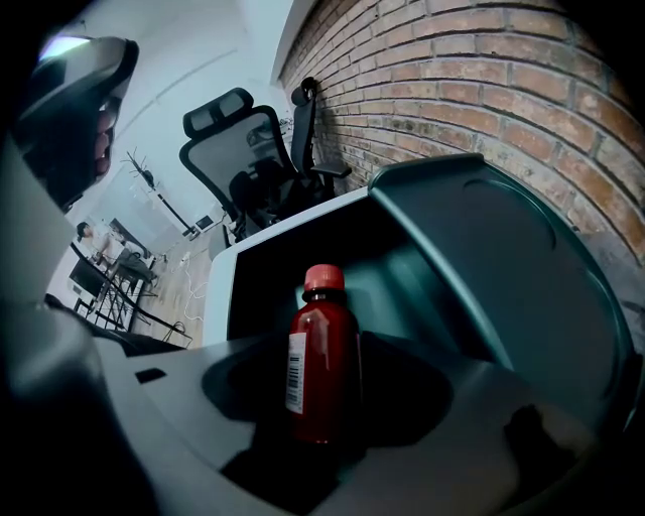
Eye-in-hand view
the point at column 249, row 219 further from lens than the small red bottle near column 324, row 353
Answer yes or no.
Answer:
yes
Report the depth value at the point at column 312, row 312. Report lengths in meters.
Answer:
0.088 m
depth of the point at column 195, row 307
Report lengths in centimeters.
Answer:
124.3 cm
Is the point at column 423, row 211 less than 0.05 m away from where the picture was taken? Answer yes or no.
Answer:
no
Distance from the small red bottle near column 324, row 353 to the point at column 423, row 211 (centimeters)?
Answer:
10.1 cm
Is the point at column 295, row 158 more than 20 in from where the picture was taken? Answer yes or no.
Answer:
yes
